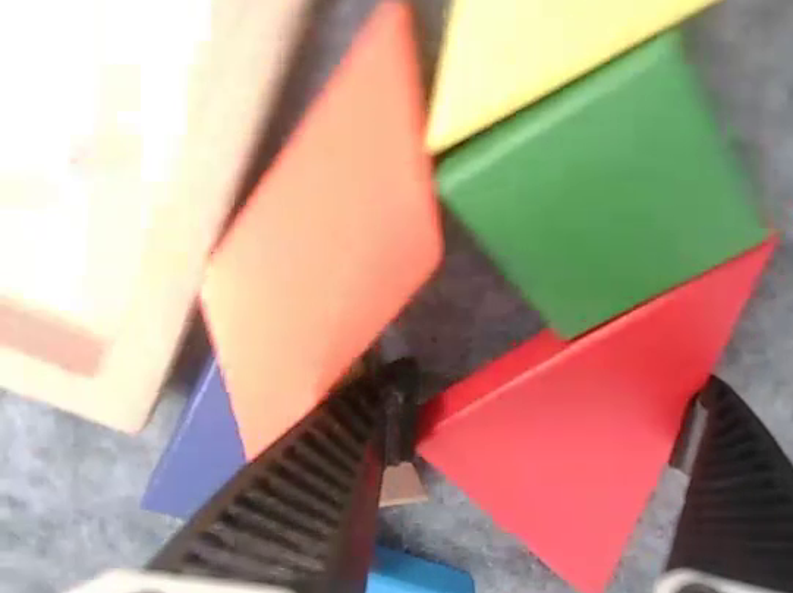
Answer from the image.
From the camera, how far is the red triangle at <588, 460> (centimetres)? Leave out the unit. 11.7
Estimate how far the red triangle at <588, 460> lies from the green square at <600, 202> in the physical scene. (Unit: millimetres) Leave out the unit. 52
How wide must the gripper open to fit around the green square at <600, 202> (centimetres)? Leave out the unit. 3.3
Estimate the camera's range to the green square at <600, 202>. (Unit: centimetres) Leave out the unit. 8.8
